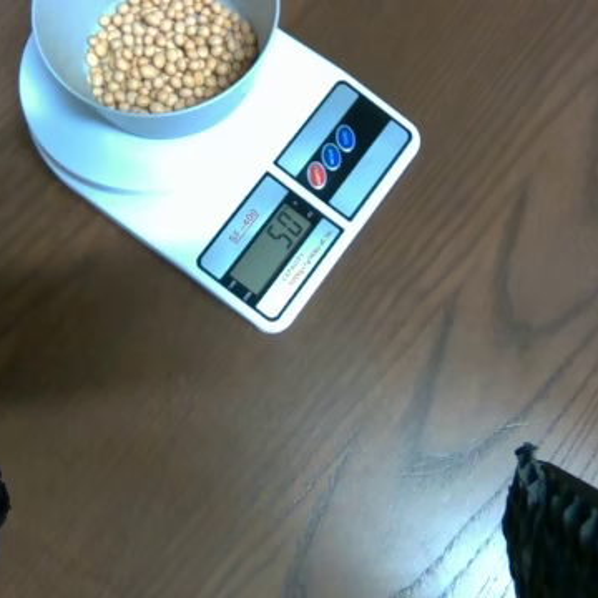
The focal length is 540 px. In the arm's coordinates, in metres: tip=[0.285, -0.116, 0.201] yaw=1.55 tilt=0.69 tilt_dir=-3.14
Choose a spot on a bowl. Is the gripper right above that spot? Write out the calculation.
Bowl: at (63, 42)
Spot straight below the gripper: (261, 446)
Error right in the picture ≈ -0.101 m
Error up in the picture ≈ 0.200 m
Picture right, in the arm's axes = (cos(yaw), sin(yaw)) = (cos(1.55), sin(1.55)) = (0.021, 1.000)
Picture up, in the arm's axes = (-sin(yaw), cos(yaw)) = (-1.000, 0.021)
Move = error right × picture right + error up × picture up = -0.101 × (0.021, 1.000) + 0.200 × (-1.000, 0.021) = (-0.202, -0.097) m
Goal = tip + move = (0.285, -0.116) + (-0.202, -0.097) = (0.083, -0.213) m
Length of the move = √((-0.202)² + (-0.097)²) = 0.224 m
Lined up (within 0.02 m)? 0.224 ≥ 0.02, so no
